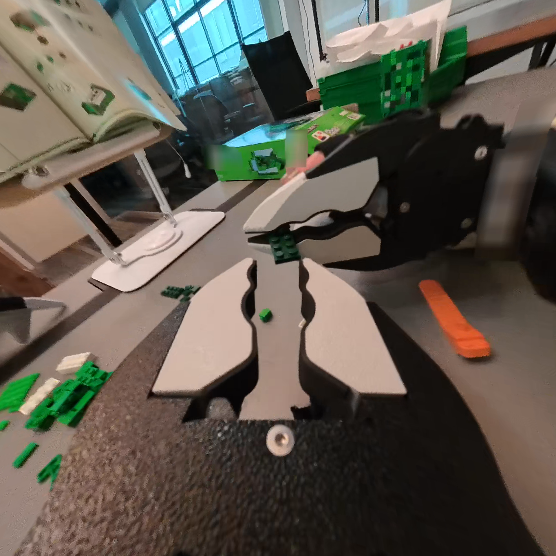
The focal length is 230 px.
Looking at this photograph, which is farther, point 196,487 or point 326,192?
point 326,192

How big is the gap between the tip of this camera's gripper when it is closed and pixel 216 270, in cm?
19.4

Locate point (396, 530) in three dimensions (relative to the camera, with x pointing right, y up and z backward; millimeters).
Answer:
(20, -42, -39)

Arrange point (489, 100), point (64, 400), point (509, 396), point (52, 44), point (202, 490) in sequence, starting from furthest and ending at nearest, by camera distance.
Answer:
point (489, 100)
point (52, 44)
point (64, 400)
point (509, 396)
point (202, 490)

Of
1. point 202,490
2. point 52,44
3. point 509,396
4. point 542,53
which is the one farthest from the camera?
point 542,53

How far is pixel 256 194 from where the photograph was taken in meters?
0.495

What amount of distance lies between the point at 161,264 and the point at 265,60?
1433mm

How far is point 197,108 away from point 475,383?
4.084 m

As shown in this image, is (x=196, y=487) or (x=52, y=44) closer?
(x=196, y=487)

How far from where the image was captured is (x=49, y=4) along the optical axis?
29.5cm

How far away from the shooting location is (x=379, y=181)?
14.0 centimetres

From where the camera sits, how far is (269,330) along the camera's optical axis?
0.714ft

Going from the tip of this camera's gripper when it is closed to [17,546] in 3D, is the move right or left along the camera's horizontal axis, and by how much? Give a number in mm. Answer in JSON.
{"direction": "left", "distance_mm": 164}

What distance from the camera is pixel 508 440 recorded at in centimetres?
12.0

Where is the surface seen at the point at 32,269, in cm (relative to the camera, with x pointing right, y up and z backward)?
(-283.7, 9.5, -269.7)

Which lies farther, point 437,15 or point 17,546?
point 437,15

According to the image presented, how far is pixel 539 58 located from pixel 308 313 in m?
3.129

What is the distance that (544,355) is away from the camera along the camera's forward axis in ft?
0.468

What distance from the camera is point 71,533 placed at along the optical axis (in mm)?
38

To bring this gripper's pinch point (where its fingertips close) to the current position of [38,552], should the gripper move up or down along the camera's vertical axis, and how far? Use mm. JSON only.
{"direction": "down", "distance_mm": 55}

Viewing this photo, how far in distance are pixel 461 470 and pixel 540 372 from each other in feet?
0.484

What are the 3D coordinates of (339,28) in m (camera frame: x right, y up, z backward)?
(0.865, 3.518, -3.293)

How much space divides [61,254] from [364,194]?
3846 mm

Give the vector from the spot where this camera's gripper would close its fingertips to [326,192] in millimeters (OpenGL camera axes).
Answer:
(29, 43, 3)

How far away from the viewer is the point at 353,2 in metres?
3.060

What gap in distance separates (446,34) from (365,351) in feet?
2.865

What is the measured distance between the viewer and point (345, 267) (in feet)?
0.558
